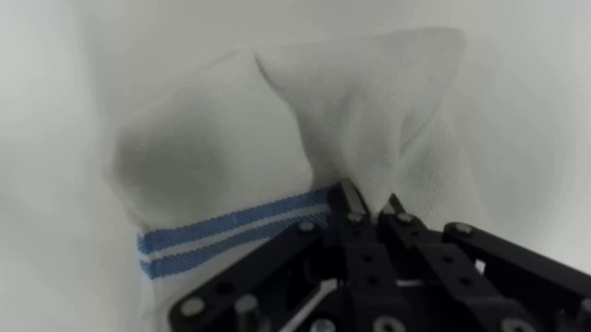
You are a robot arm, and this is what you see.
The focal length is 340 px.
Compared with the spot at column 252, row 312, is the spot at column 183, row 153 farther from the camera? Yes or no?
yes
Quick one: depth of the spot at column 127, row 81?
Its depth is about 14.6cm.
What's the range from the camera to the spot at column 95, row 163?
Roughly 15.5cm.
